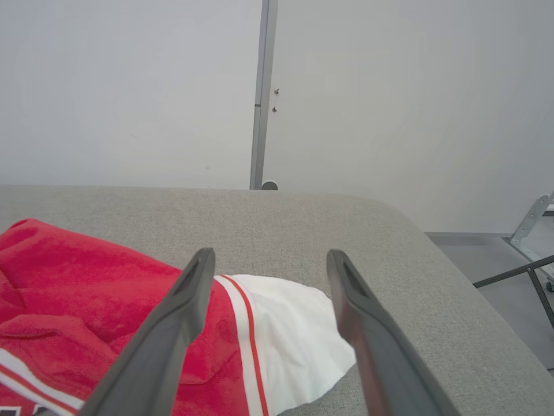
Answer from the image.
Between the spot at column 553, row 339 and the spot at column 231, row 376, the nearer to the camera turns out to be the spot at column 231, row 376.
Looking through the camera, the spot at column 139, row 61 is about 54 cm away.
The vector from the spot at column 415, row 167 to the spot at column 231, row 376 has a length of 80 cm.
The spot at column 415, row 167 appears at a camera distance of 83 cm.
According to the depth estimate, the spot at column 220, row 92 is 59 cm from the camera.
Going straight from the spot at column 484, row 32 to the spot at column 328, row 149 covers 43 cm.
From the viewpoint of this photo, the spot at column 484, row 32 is 67 cm away.
